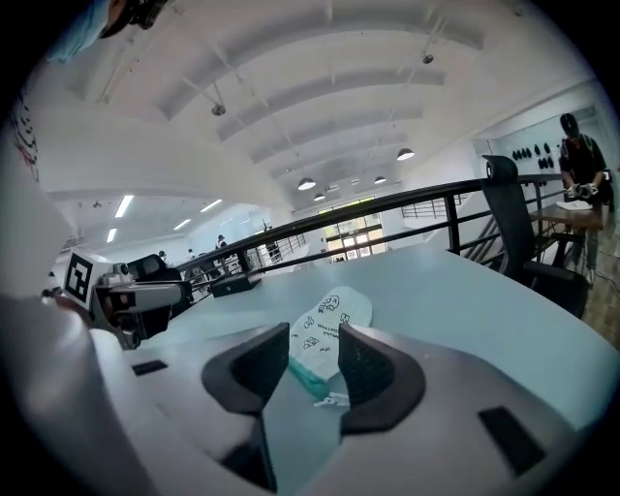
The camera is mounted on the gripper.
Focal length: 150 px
Q1. Determine whether pixel (322, 160) is positioned at a distance of less than 10 m from the camera.
A1. yes

Q2. Which is the more faraway one, pixel (344, 135) or pixel (357, 152)?
A2. Pixel (357, 152) is deeper.

Q3. What's the distance to pixel (311, 152) from the camera position in metres?
A3. Close to 4.52 m.

Q4. Need depth of pixel (283, 170) from the camera. Measure in metres.
A4. 5.11 m from the camera.

Q5. Pixel (365, 147) — depth in metres?
A5. About 4.67 m from the camera.

